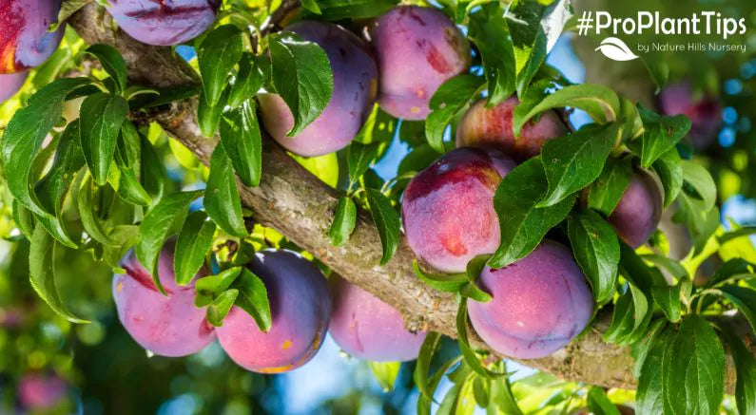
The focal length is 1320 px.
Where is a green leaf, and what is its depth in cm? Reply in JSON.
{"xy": [524, 212], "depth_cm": 56.8}
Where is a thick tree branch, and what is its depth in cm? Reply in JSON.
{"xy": [317, 212], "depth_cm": 63.0}
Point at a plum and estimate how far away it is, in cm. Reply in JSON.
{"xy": [342, 97], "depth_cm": 62.9}
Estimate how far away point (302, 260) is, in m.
0.66
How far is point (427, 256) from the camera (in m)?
0.61
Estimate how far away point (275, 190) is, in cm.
62.6
